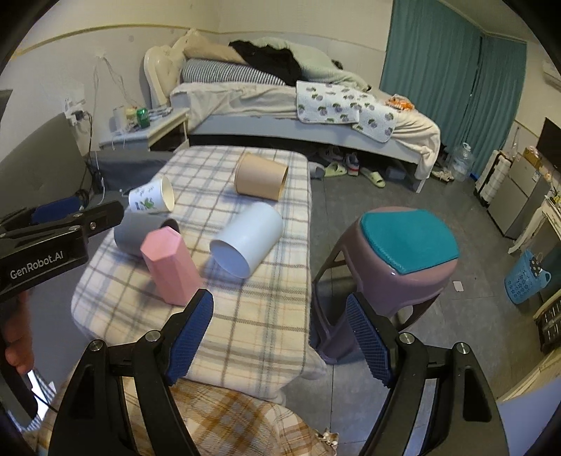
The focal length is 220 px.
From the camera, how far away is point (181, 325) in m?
0.078

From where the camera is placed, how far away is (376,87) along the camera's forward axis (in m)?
2.153

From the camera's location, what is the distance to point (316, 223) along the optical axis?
3.837 feet

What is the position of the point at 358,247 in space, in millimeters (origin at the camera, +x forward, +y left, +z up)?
(470, -178, -26)

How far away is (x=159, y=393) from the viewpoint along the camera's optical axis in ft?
0.148

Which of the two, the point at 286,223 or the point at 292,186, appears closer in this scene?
the point at 286,223

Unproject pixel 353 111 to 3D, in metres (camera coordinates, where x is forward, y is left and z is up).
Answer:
(1.146, -0.461, 0.785)

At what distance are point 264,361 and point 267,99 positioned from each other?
140.1 cm

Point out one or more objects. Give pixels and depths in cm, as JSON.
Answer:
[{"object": "pink cup", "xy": [172, 268], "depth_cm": 22.2}]

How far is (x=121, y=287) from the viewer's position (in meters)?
0.269

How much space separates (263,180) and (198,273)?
202 mm

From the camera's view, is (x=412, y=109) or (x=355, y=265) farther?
(x=412, y=109)

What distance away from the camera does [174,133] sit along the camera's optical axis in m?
1.180

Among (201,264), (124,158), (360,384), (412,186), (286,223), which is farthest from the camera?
(412,186)

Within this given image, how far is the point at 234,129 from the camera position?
1312 millimetres

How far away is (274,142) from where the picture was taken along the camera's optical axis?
1485mm

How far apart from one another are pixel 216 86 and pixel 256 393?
1585mm

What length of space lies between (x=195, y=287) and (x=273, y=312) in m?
0.110
